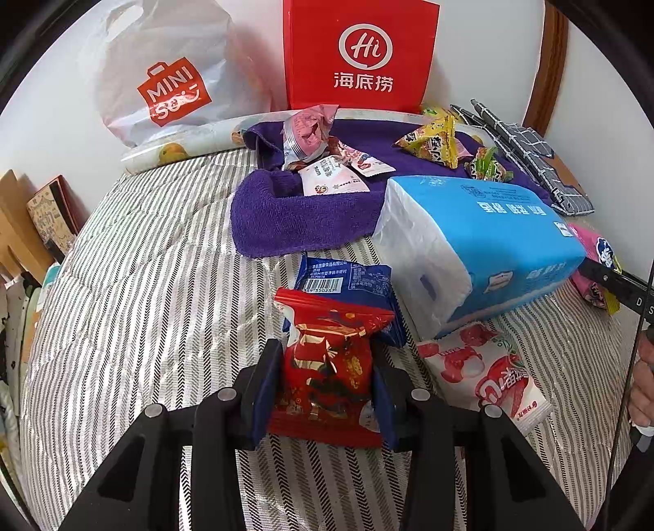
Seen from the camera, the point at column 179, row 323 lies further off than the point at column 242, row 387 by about 5 centimeters.
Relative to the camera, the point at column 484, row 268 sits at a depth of 9 centimeters.
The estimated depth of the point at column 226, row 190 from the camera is 23 centimeters.
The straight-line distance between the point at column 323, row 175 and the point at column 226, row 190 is 10 centimeters.
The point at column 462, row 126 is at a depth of 33 centimeters.
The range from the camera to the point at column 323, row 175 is 20 centimeters.
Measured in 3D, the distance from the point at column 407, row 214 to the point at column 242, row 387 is 11 centimeters.
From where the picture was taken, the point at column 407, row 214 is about 13 centimeters away.
